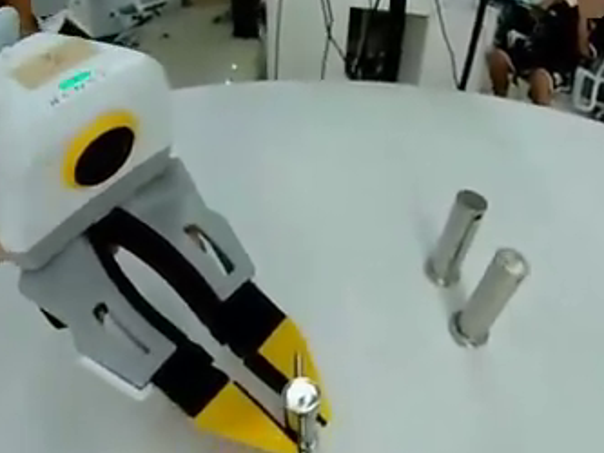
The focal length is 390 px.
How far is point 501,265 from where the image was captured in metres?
0.172

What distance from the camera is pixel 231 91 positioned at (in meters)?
0.459

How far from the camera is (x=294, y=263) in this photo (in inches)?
9.77

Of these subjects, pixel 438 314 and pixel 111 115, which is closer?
pixel 111 115

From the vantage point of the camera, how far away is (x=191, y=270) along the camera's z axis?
0.144 metres

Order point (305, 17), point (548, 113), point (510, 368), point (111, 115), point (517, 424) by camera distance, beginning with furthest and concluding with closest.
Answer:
point (305, 17) → point (548, 113) → point (510, 368) → point (517, 424) → point (111, 115)

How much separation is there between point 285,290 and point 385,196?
4.88 inches

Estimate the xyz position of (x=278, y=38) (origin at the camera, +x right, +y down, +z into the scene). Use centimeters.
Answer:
(-10.9, -97.0, 180.1)

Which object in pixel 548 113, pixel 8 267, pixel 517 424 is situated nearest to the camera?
pixel 517 424

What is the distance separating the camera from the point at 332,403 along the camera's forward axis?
0.587 ft

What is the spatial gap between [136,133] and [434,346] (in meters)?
0.187

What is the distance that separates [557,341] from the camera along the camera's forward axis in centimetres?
20.8

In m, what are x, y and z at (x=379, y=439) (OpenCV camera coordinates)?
(0.040, 0.103, 0.165)

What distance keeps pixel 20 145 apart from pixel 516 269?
7.90 inches

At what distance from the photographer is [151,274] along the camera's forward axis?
0.778 ft

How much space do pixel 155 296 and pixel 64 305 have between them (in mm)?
111

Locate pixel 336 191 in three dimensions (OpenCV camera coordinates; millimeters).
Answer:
(28, -29, 307)

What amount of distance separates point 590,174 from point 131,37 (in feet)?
13.698

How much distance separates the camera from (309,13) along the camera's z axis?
5.518ft

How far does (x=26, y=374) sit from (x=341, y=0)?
200.4 centimetres

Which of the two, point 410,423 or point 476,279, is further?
point 476,279

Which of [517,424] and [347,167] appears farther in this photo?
[347,167]

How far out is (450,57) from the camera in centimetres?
182.0
